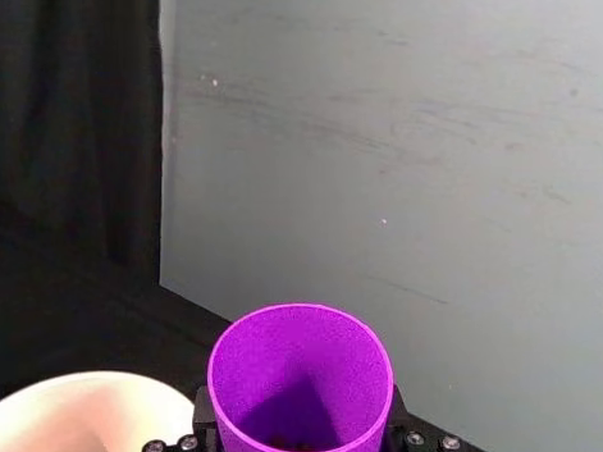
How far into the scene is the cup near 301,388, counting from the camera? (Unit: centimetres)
16.7
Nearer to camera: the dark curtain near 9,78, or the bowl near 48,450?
bowl
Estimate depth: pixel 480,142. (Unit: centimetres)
63.5
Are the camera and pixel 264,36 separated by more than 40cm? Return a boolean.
True
